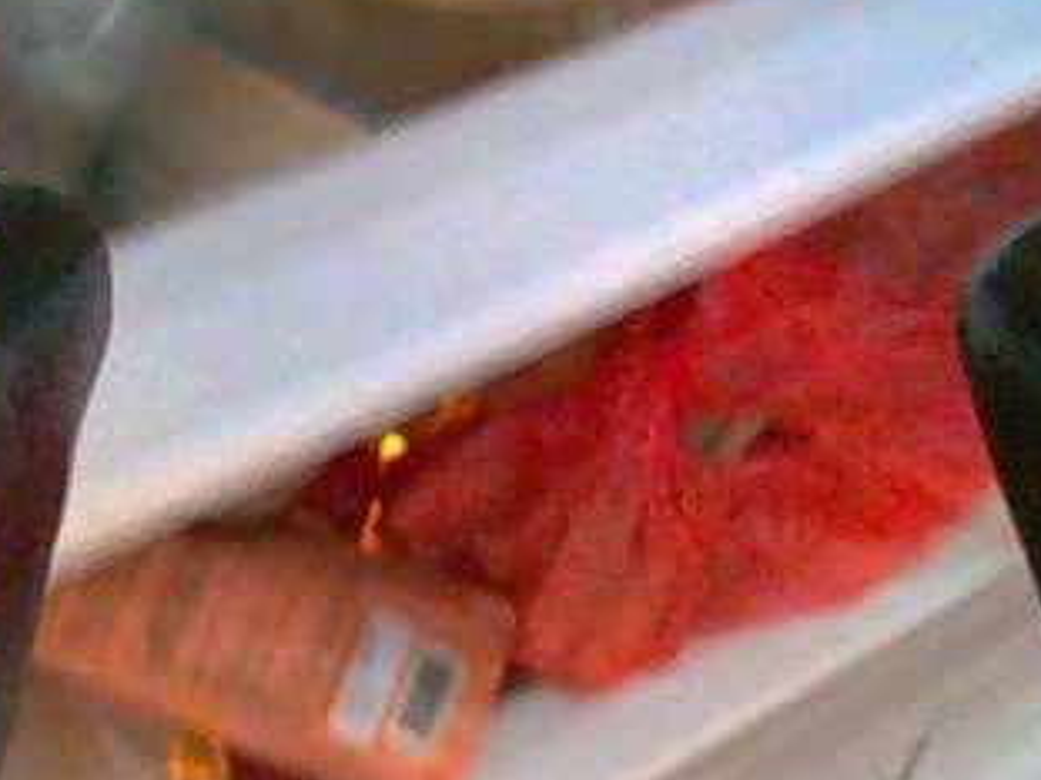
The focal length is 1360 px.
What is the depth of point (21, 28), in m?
0.275
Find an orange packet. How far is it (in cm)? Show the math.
Position in the image: (336, 664)
Opposite edges: (237, 749), (314, 535)
Size in pixels = √((314 - 237)² + (749 - 535)²) = 227 px
True size ≈ 5.0 cm
Distance = focal length × true size / size in pixels = 1360 × 5.0 / 227 = 30.0 cm
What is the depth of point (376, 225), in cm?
15.7
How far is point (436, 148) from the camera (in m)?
0.164
